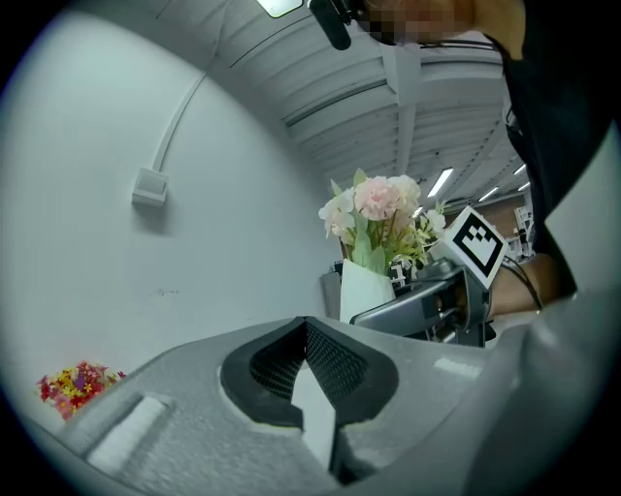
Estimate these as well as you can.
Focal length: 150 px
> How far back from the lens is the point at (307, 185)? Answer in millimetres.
The camera is 1426 millimetres from the point at (307, 185).
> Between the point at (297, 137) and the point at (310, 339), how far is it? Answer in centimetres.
Around 180.2 centimetres.
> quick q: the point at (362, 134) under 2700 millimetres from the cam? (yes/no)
Yes
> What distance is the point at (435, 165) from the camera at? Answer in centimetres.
Roughly 209.9 centimetres from the viewpoint.
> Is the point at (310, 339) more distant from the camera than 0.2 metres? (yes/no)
No
